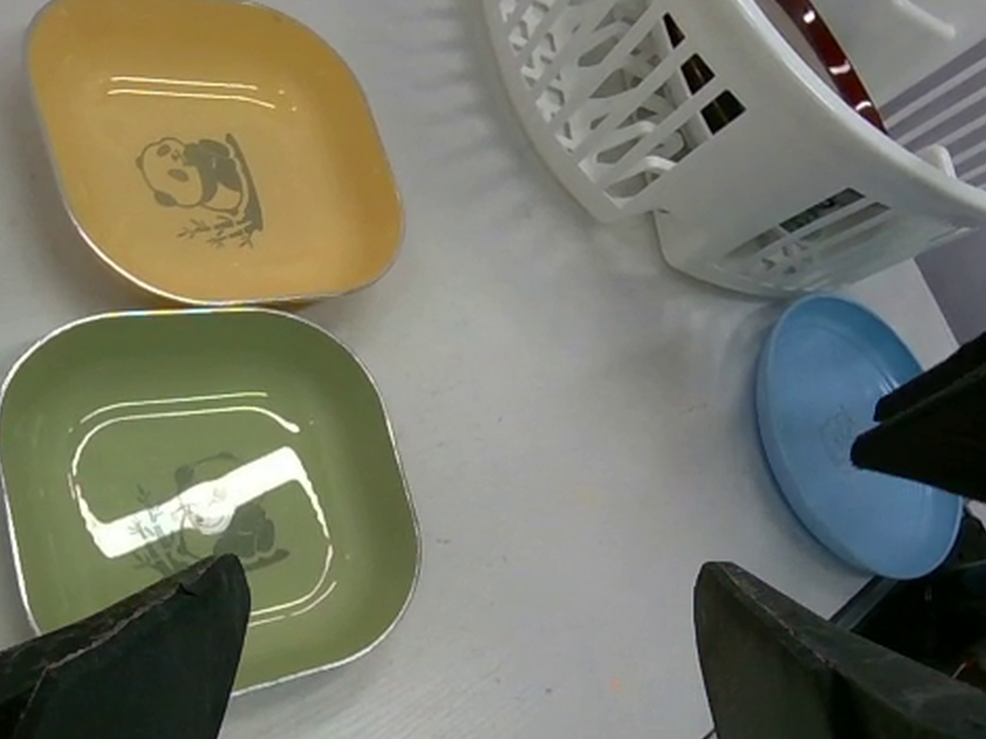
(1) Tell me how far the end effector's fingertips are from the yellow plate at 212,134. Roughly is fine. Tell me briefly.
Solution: The Euclidean distance from the gripper fingertips to the yellow plate at 212,134 is 310 mm.
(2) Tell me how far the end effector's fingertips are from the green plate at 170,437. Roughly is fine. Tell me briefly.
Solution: The Euclidean distance from the gripper fingertips to the green plate at 170,437 is 217 mm.
